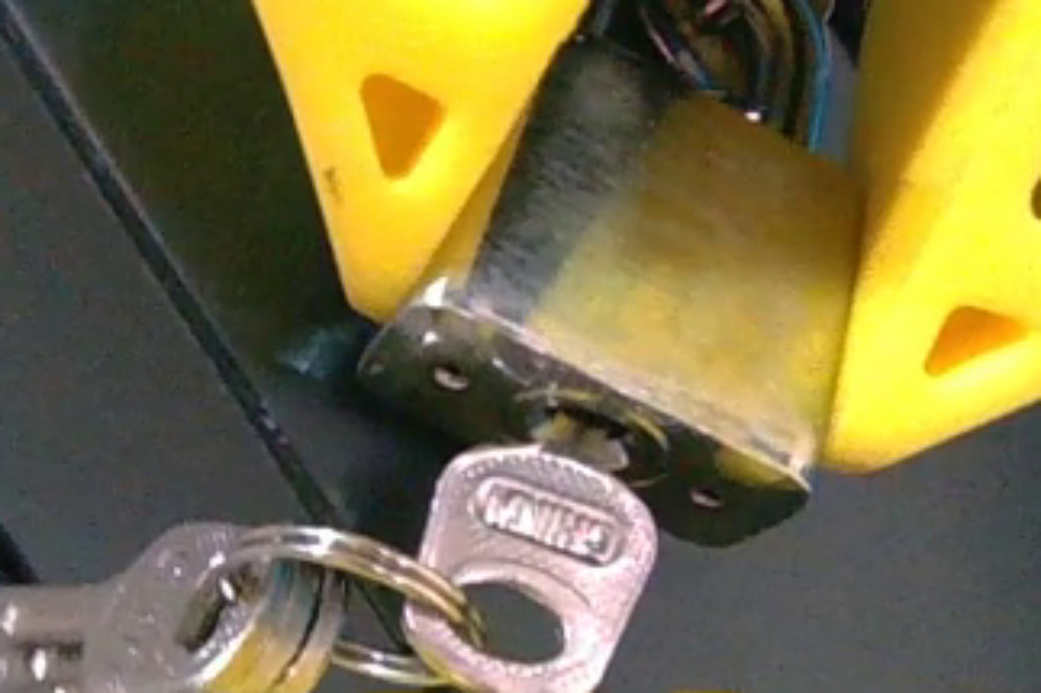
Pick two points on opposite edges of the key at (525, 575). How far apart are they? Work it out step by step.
Real size ~ 1.5 cm
Edge pixels: (427, 533), (626, 618)
Size in the image = sqrt((626 - 427)**2 + (618 - 533)**2) = 216 px
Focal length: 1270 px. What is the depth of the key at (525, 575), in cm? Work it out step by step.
Depth = focal length * real size / size in the image = 1270 * 1.5 / 216 = 8.8 cm
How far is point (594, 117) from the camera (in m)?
0.084
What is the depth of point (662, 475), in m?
0.084
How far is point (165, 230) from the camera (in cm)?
10.5
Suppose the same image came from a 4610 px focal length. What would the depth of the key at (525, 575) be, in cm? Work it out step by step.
Depth = focal length * real size / size in the image = 4610 * 1.5 / 216 = 32.0 cm
